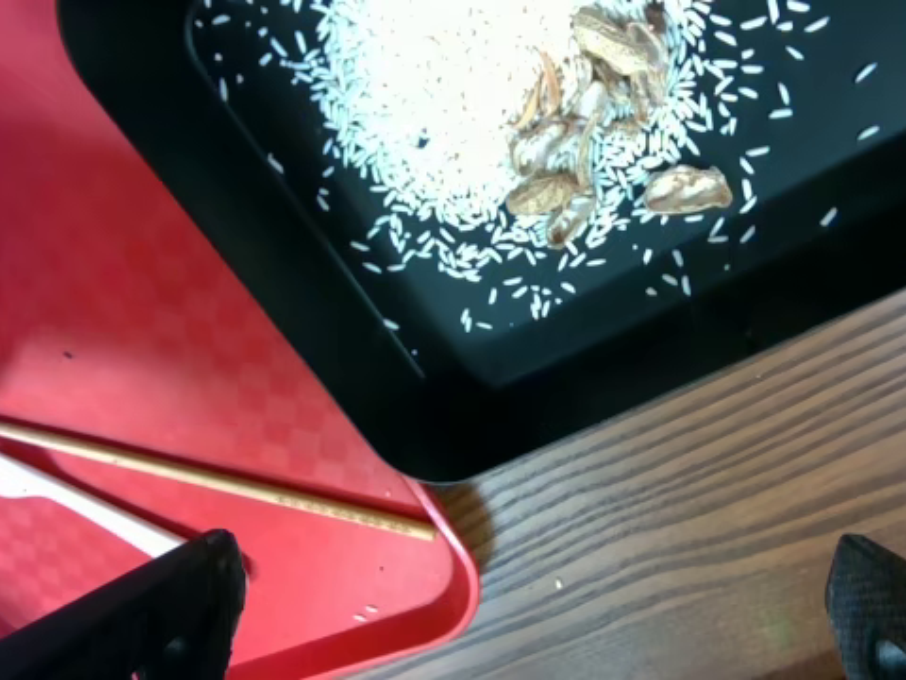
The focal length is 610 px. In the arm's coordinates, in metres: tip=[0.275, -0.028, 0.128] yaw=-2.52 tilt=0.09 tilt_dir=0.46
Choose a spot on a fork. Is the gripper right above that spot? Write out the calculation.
Fork: pixel (14, 480)
Spot straight below the gripper: (569, 283)
Gap right in the image ~ -0.262 m
Gap up in the image ~ -0.108 m
Image right, in the arm's axes = (cos(yaw), sin(yaw)) = (cos(-2.52), sin(-2.52)) = (-0.813, -0.582)
Image up, in the arm's axes = (-sin(yaw), cos(yaw)) = (0.582, -0.813)
Move = gap right * image right + gap up * image up = -0.262 * (-0.813, -0.582) + (-0.108) * (0.582, -0.813) = (0.150, 0.240) m
New position = tip + move = (0.275, -0.028) + (0.150, 0.240) = (0.425, 0.212) m
Distance to move = sqrt(0.150**2 + 0.240**2) = 0.283 m
Lined up (within 0.02 m)? 0.283 >= 0.02, so no
